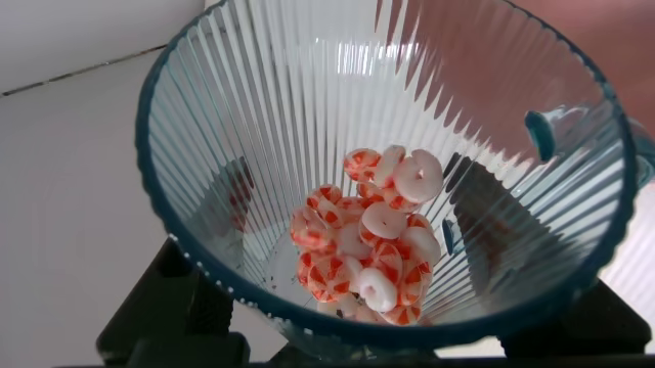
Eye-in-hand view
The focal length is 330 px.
Camera distance of the surface at (126, 174) in cm? Return JSON.

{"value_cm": 37.3}

Please compute the straight-line distance between the surface at (118, 65) and the surface at (134, 113). Use cm. Return JSON.

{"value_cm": 7.1}

Distance of the surface at (118, 65) from the lens in cm? Return JSON.

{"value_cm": 41.5}

